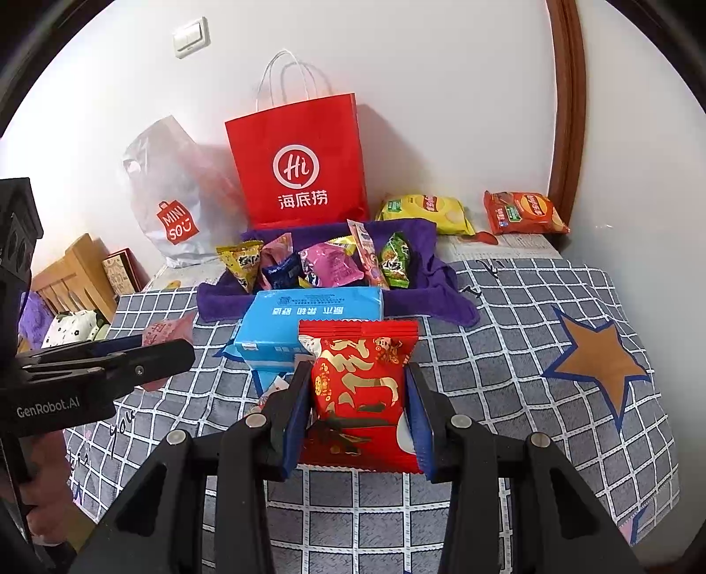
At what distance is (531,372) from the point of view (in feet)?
0.82

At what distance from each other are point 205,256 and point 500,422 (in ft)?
1.95

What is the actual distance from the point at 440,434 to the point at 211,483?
25.3 centimetres

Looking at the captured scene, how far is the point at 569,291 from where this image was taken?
338mm

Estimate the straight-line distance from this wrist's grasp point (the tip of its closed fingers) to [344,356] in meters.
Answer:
0.03

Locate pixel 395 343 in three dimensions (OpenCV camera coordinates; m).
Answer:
(0.016, 0.019, 0.117)

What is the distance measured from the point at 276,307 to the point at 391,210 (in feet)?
1.01

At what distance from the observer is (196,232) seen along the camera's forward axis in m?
0.46

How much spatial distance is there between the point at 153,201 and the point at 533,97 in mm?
823

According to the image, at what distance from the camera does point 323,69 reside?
377 millimetres

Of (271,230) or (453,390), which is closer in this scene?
(453,390)

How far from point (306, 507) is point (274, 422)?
17.4 centimetres

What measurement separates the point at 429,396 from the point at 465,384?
0.20 meters

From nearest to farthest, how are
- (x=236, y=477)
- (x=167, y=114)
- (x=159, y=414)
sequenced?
(x=236, y=477) → (x=159, y=414) → (x=167, y=114)

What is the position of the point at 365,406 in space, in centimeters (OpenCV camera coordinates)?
(0.2, 3.9, 9.4)

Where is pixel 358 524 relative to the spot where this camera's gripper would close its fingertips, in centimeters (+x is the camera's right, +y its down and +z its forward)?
(-0.1, 14.7, 3.9)

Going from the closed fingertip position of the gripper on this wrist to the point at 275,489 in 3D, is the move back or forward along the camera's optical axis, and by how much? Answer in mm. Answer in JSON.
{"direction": "forward", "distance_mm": 61}

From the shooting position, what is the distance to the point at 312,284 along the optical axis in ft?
1.24

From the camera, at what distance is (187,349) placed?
0.13 metres

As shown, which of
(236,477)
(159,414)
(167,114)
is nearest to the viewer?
(236,477)

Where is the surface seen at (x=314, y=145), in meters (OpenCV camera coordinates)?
(-0.074, -0.259, 0.398)

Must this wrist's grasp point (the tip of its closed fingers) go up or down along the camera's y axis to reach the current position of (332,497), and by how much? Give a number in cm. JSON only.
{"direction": "down", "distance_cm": 13.0}

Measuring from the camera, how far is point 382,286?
1.187ft

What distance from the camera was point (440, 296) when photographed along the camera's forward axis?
32.1cm

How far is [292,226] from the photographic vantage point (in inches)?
19.83

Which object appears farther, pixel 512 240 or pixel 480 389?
pixel 512 240

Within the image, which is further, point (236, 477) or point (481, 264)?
point (481, 264)
